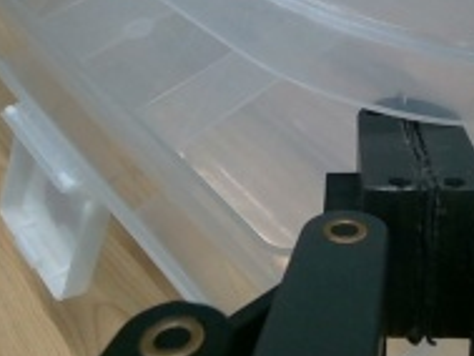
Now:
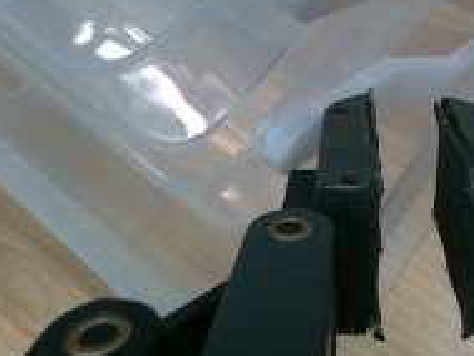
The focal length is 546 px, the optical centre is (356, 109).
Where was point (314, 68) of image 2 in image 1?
hidden
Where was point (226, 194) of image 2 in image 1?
hidden
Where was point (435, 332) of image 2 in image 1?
out of view
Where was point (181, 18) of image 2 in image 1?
[288, 146]
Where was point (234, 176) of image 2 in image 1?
hidden
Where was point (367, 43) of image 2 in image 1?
hidden
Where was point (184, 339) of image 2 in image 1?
on the gripper
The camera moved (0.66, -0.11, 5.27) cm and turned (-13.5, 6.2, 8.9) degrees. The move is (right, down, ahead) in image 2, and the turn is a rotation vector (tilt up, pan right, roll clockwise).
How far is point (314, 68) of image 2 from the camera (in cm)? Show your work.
Match in image 1: hidden, so can't triangulate
Depth ≈ 24.1 cm
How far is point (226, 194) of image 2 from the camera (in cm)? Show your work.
Match in image 1: hidden, so can't triangulate
Depth ≈ 21.5 cm
